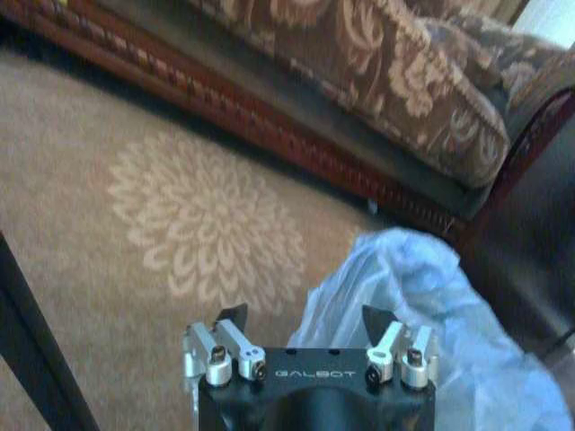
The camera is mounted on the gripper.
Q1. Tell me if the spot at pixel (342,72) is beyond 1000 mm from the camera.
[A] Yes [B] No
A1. B

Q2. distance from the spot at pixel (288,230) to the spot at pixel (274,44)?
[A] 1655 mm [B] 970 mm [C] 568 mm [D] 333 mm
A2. D

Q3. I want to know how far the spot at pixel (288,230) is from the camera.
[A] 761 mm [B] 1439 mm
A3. A

